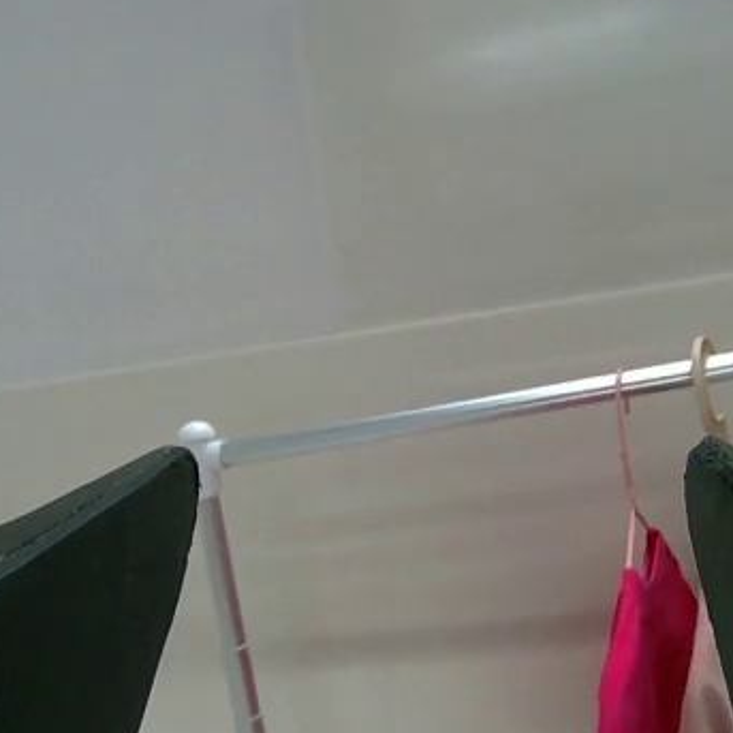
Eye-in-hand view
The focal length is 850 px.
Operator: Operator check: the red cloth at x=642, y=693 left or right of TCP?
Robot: Right
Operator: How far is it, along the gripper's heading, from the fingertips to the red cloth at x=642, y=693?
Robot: About 8.7 cm
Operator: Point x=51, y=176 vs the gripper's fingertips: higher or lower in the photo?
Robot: Higher
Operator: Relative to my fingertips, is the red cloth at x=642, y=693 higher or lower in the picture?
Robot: Lower
